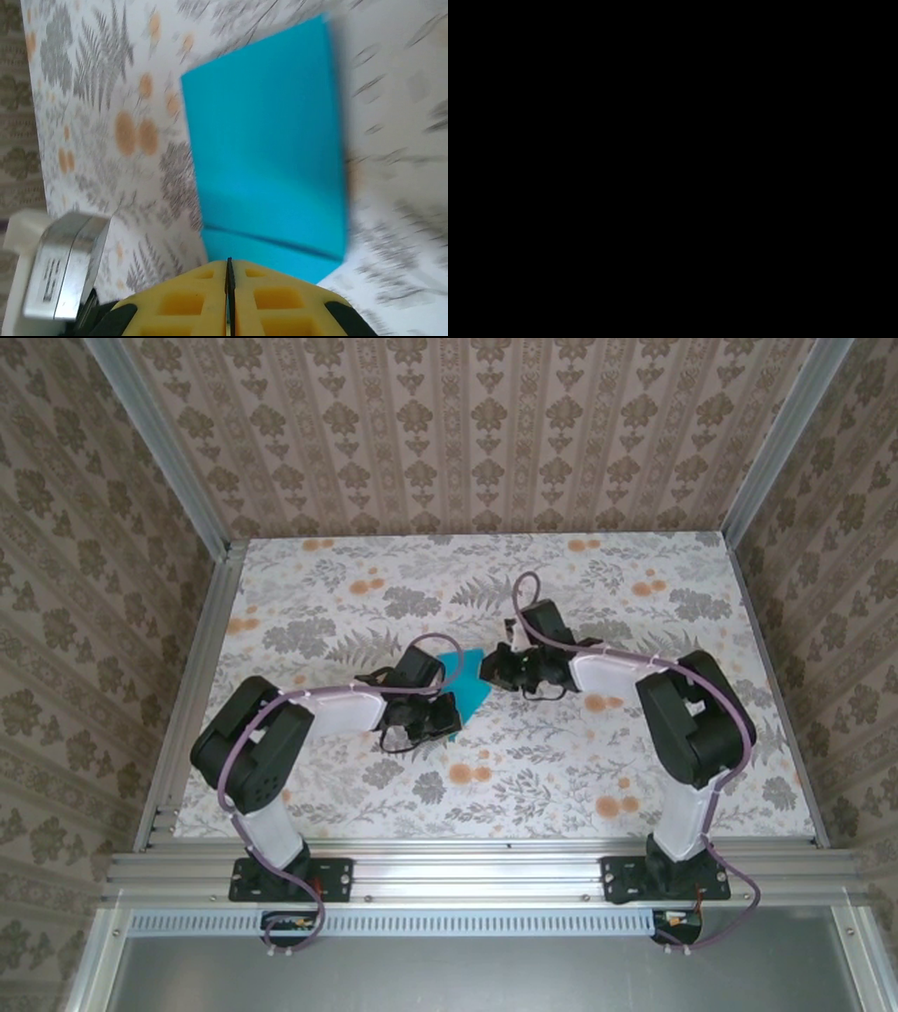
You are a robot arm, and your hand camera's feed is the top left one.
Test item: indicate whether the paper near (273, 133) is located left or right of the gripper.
right

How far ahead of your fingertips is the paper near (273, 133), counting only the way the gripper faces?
roughly 54 mm

